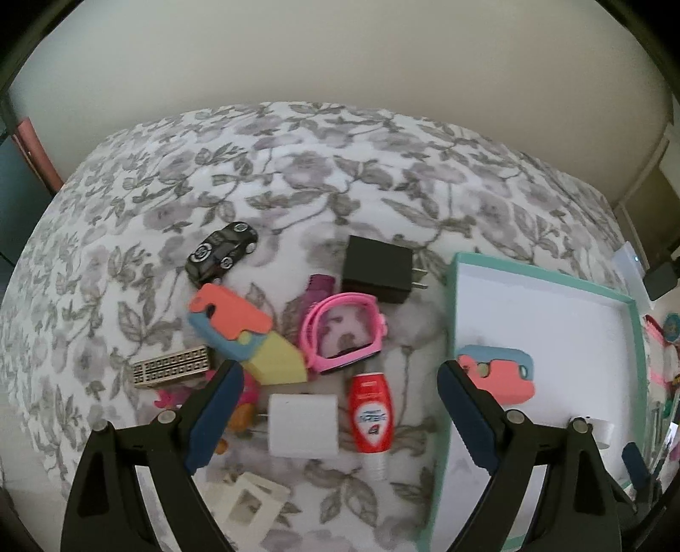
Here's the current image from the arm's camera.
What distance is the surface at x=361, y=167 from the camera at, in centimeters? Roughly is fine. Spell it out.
twenty-six centimetres
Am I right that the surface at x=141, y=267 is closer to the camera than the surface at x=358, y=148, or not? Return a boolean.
true
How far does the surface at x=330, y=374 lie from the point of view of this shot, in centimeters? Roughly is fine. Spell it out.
eighteen centimetres
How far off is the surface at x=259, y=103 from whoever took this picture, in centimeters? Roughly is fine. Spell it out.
thirty-seven centimetres
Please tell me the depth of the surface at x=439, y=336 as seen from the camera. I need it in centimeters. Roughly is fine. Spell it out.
nineteen centimetres
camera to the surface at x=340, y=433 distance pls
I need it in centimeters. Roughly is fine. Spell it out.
sixteen centimetres
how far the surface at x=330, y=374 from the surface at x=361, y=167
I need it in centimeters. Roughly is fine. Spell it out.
twenty-one centimetres
